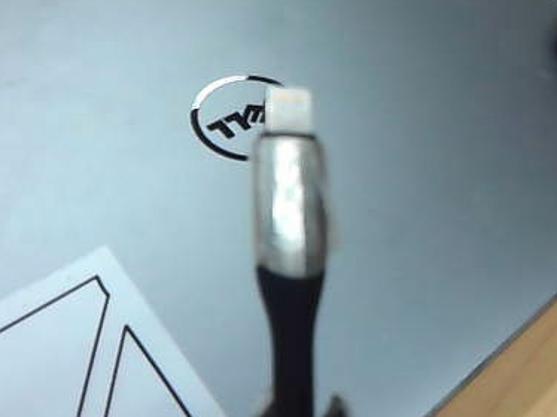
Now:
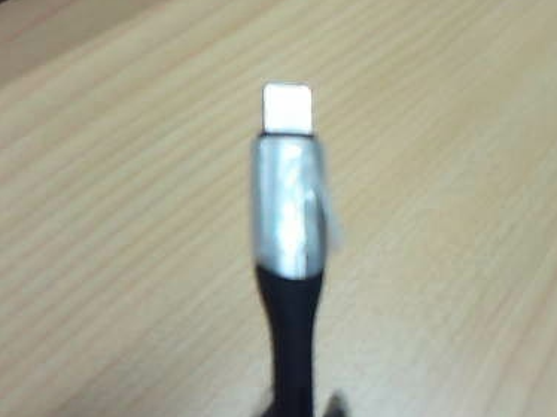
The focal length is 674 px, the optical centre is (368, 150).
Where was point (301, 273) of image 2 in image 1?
moved
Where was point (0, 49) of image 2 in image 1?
[529, 368]
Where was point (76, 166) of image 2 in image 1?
out of view
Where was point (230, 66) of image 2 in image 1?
out of view
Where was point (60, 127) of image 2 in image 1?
out of view
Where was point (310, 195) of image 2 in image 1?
moved
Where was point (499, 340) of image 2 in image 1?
out of view
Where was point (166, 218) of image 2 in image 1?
out of view
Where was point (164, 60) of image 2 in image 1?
out of view
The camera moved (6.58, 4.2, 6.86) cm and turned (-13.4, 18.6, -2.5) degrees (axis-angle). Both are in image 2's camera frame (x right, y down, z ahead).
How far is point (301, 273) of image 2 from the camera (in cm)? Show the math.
Match in image 1: it moved, so can't triangulate
Estimated depth ~ 8.8 cm
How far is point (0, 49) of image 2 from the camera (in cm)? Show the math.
Match in image 1: (529, 368)
Lens distortion: small
Corrected for the turn = (529, 368) rotated by (13.4, -18.6, 2.5) degrees = (298, 201)
Parallax in x = 298 - 0 = 298 px
Pixels from centre = 298 - 368 = -70 px
Depth = (focal length * move right - pixels from centre * move ahead) / parallax = (674 * 6.58 - (-70) * 6.86) / 298 = (4434.92 - (-480.2)) / 298 = 4915.12 / 298 = 16.5 cm
